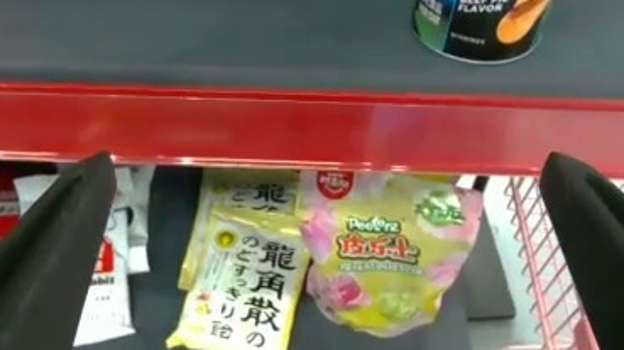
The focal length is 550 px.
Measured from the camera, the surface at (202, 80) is 27 cm away.
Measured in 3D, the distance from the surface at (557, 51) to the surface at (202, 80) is 18 cm.
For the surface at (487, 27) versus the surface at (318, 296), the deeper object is the surface at (318, 296).
